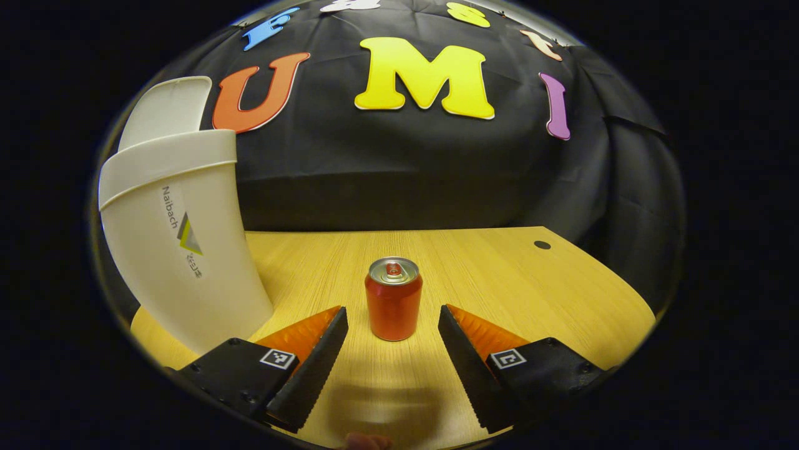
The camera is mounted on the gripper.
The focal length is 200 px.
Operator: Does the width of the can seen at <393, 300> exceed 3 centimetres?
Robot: Yes.
